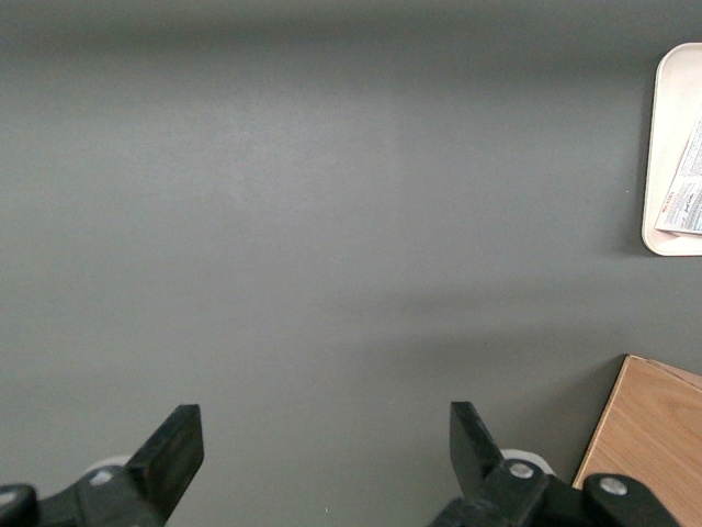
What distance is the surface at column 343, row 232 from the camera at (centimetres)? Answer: 56.3 centimetres or so.
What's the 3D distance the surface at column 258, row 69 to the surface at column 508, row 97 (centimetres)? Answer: ~31.6 centimetres
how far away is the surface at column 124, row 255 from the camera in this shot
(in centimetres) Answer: Close to 56.6 centimetres.
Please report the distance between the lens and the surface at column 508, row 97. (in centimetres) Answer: 53.4 centimetres.
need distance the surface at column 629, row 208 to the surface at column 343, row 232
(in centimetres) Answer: 37.8 centimetres
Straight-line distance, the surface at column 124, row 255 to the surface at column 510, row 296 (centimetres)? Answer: Roughly 52.2 centimetres in a straight line.
